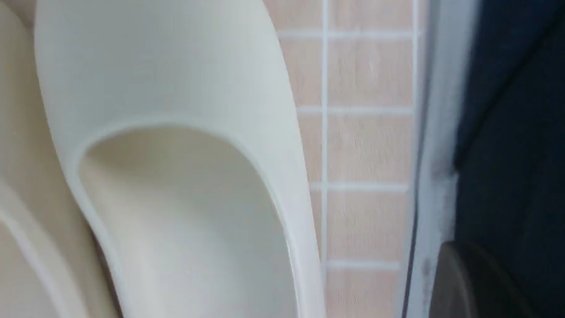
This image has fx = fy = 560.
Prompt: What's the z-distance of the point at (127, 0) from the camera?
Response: Maybe 23.9 centimeters.

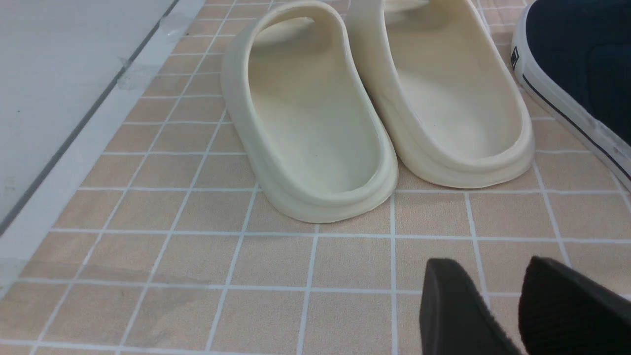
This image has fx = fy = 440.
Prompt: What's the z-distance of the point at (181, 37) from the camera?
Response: Maybe 50.6 centimeters.

